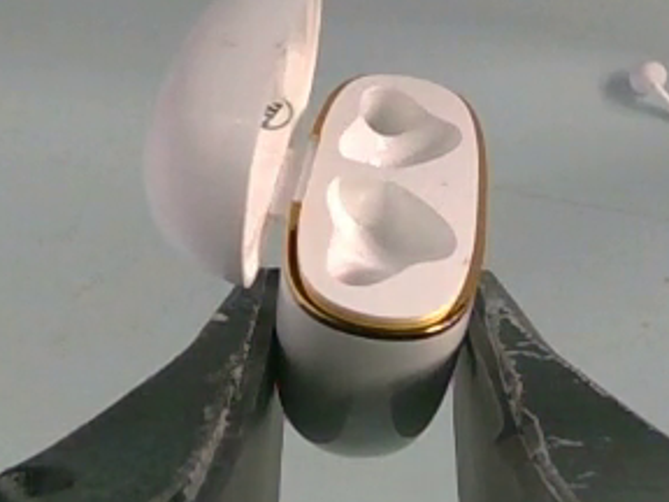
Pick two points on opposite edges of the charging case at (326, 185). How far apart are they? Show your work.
Real span ≈ 5.1 cm
Edges: (206, 8), (449, 366)
Span in the image = √((449 − 206)² + (366 − 8)²) = 433 px
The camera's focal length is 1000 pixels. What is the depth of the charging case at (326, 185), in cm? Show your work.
Depth = focal length × real span ÷ span in the image = 1000 × 5.1 ÷ 433 = 11.8 cm
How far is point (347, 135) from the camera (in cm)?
12.9
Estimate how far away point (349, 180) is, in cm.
12.1
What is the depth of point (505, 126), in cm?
47.6
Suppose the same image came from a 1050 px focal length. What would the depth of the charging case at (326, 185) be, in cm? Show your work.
Depth = focal length × real span ÷ span in the image = 1050 × 5.1 ÷ 433 = 12.4 cm
